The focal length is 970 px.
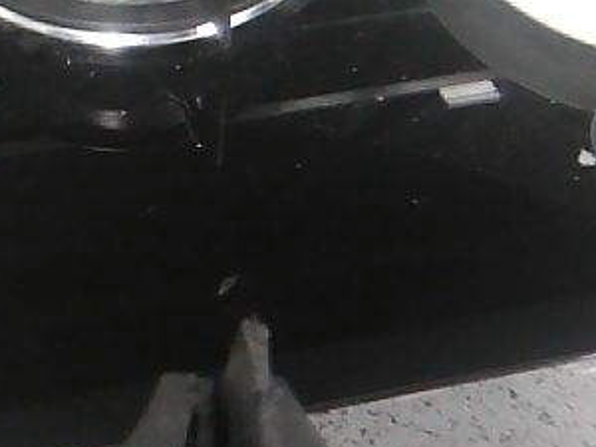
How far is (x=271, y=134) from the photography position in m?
0.35

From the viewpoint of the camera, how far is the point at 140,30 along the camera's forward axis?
0.36m

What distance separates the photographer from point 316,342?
12.24 inches

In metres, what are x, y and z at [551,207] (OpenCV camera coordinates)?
(0.088, -0.006, 0.348)

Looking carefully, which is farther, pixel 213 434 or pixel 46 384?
pixel 46 384

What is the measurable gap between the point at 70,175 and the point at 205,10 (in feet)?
0.28

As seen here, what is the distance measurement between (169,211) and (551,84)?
0.511 ft

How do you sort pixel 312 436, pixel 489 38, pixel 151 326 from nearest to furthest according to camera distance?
pixel 312 436
pixel 151 326
pixel 489 38

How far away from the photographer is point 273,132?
1.164 feet

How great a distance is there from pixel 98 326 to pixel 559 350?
0.483 feet

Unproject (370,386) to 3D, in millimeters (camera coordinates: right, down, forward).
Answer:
(22, 51, 305)

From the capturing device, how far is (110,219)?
328 millimetres

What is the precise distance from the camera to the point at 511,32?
1.290 feet

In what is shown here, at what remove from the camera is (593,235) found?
343 mm

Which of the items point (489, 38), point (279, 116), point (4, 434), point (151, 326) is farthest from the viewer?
point (489, 38)

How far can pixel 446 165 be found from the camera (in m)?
0.35

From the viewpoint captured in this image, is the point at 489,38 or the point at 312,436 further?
the point at 489,38

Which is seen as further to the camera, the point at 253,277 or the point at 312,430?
the point at 253,277

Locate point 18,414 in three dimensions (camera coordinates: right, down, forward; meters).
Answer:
(-0.084, 0.057, 0.287)

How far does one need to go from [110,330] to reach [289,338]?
0.06m

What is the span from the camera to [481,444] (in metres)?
0.30

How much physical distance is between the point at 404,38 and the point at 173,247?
0.13 m

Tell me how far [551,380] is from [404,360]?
4.7cm
